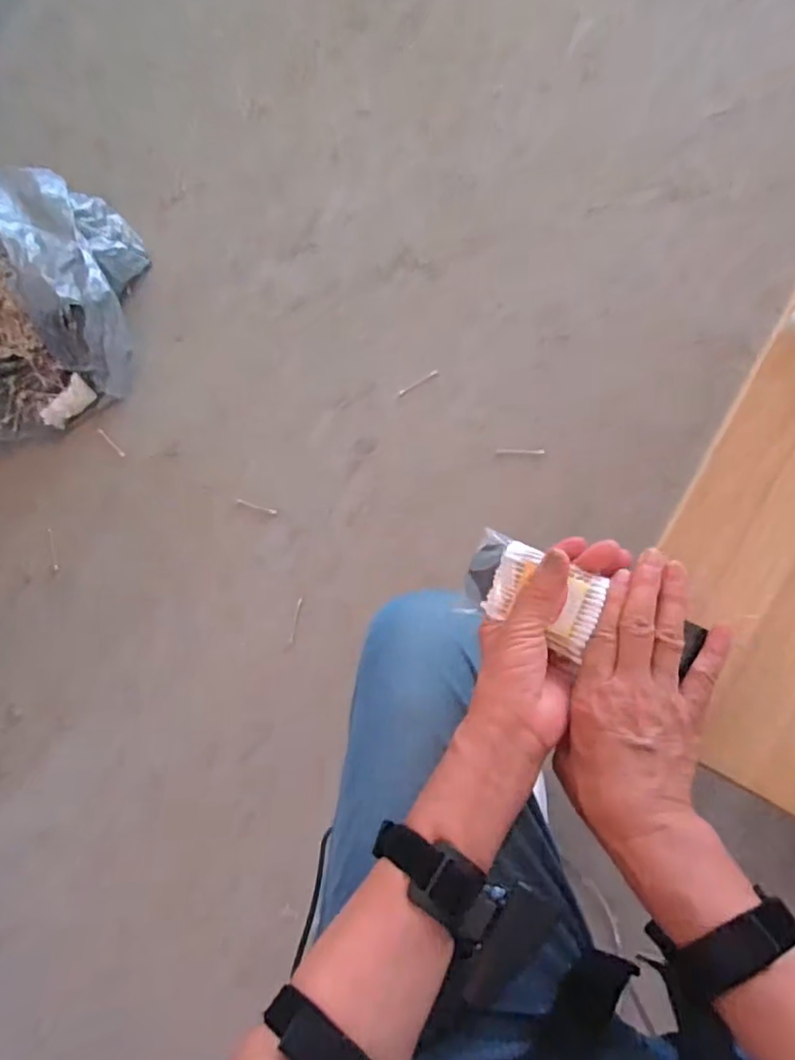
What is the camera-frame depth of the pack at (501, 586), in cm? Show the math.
Edges: (468, 569), (598, 623)
Actual size across the line of sight: about 9.7 cm
Size in pixels = sqrt((598 - 468)^2 + (623 - 569)^2) = 141 px
Focal length: about 600 px
Distance from the camera = focal length * actual size / size in pixels = 600 * 9.7 / 141 = 41.3 cm
